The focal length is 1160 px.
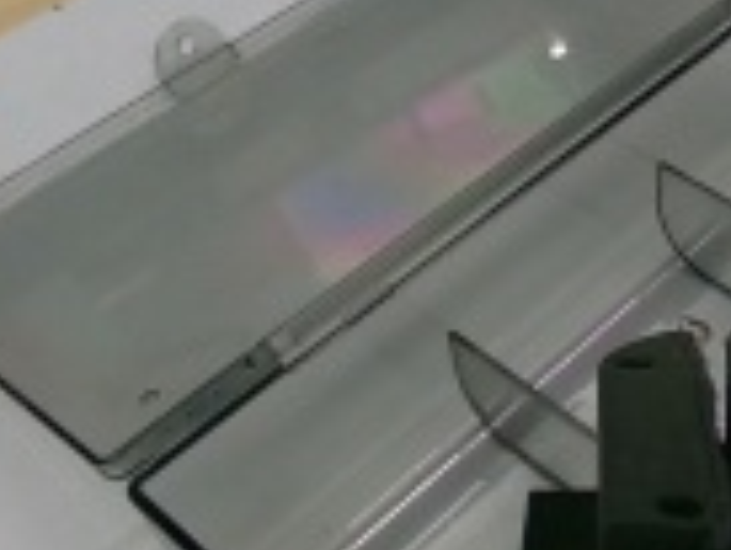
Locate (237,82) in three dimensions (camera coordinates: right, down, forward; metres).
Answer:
(-0.029, -0.047, 0.313)

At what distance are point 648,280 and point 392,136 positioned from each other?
0.08 m

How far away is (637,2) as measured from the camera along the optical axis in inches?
11.27

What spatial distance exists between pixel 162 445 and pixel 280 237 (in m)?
0.09

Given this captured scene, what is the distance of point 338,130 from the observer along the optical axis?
29.4 cm

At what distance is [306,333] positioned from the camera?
19.4 cm

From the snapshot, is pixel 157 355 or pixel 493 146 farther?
pixel 493 146

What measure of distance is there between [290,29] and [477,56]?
0.170 feet

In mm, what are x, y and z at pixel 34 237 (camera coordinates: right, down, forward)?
(-71, -7, 284)

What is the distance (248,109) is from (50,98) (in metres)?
0.05

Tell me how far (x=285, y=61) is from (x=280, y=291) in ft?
0.26

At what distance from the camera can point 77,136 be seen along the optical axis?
30.7cm

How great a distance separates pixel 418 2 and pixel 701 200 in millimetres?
121

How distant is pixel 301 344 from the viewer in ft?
0.63

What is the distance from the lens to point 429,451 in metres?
0.22

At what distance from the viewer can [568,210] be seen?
0.23 metres

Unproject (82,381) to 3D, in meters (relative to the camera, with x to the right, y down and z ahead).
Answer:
(-0.055, 0.022, 0.252)

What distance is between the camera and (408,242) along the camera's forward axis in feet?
0.67

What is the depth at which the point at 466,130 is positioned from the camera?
0.933 feet
